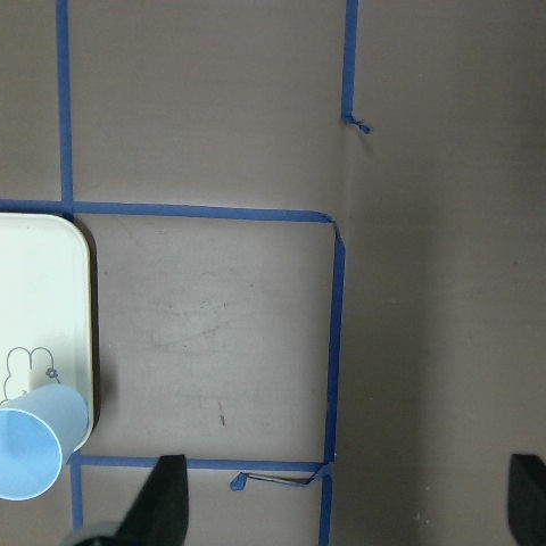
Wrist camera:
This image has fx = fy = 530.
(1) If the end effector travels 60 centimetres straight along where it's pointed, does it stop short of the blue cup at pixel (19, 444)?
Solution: No.
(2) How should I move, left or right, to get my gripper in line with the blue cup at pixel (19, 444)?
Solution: left
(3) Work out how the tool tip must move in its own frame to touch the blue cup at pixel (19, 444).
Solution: Left 27.1 centimetres / down 12.4 centimetres / forward 28.6 centimetres.
